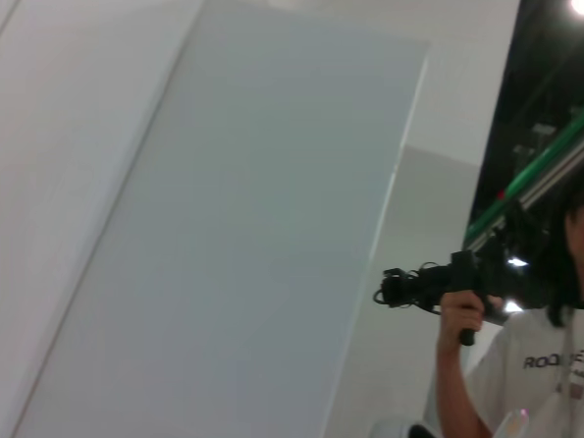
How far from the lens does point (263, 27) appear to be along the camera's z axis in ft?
2.956

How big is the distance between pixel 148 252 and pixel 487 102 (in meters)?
1.247

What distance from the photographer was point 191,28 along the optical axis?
898mm

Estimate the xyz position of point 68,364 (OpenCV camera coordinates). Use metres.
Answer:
(-0.280, 0.183, 0.753)

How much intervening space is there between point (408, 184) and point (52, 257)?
1126mm

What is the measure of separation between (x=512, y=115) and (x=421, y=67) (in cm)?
344.5

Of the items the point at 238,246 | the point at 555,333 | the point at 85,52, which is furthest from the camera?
the point at 555,333

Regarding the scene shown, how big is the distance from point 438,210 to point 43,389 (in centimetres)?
115.7

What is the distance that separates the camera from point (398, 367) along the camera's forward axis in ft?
4.988

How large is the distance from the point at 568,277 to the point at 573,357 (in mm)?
151

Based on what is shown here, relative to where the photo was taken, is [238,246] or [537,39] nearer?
[238,246]

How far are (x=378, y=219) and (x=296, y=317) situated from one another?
0.175m

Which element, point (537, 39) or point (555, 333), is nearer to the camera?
point (555, 333)

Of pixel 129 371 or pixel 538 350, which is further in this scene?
pixel 538 350

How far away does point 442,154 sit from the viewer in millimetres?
1675

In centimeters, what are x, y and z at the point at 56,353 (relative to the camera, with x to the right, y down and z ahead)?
(-29.6, 16.9, 75.4)

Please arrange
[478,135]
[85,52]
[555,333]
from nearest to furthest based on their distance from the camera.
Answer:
[85,52] < [555,333] < [478,135]

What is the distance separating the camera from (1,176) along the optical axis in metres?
0.581

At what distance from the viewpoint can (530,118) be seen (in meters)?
3.990

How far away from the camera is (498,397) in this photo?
3.440ft

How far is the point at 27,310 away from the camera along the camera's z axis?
68.6 cm

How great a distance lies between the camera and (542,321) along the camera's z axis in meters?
1.045

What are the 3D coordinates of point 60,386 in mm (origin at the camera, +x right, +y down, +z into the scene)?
(-287, 208, 745)
